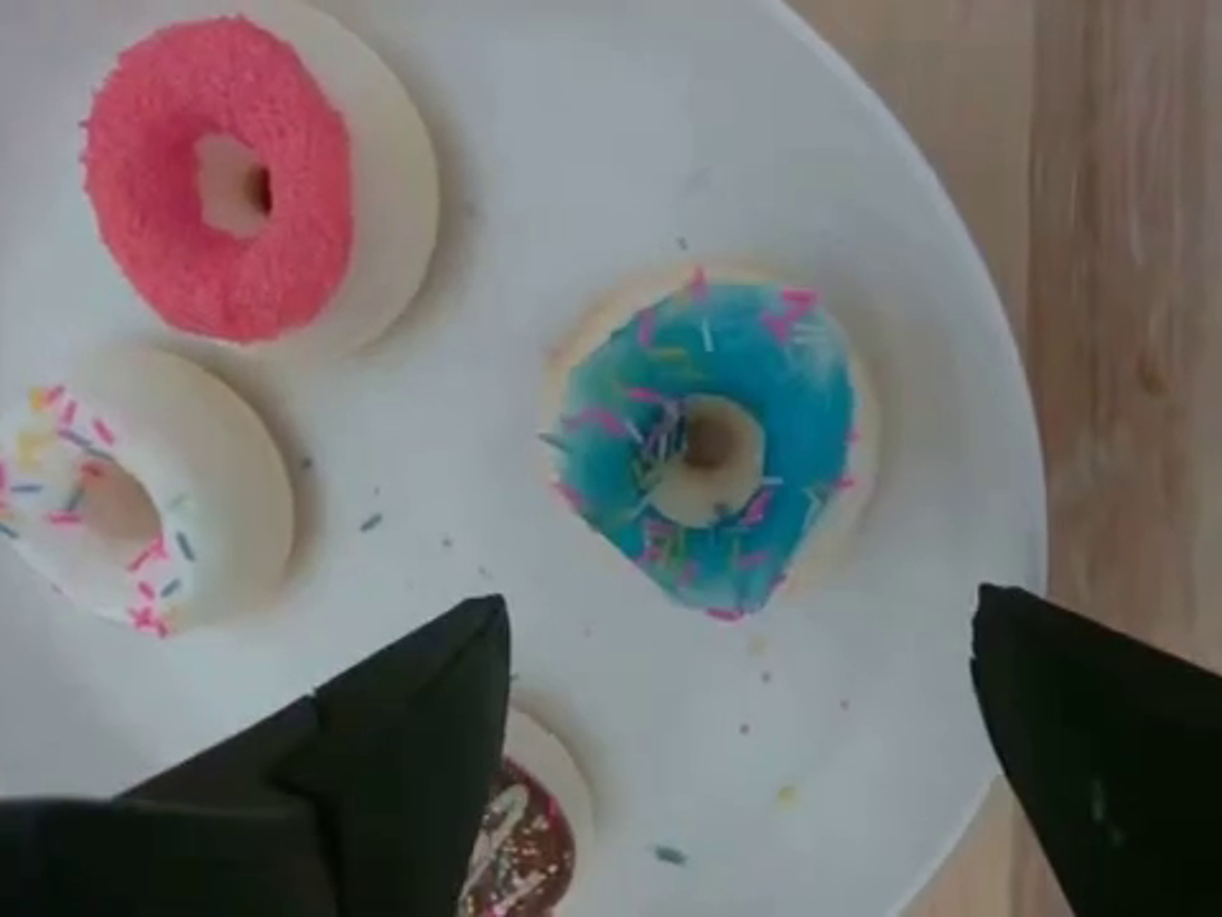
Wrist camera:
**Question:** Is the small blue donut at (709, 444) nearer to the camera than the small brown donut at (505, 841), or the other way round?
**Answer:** The small blue donut is nearer.

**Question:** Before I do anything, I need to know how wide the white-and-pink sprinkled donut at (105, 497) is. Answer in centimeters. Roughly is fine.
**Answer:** Roughly 5 centimeters.

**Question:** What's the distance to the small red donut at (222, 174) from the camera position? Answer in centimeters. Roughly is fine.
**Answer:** About 12 centimeters from the camera.

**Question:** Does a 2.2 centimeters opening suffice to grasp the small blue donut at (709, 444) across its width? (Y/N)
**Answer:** N.

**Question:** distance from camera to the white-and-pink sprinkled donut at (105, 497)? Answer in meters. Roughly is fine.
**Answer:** I'd estimate 0.14 meters.

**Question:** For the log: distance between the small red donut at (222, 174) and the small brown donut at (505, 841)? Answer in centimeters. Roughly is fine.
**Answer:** Close to 12 centimeters.

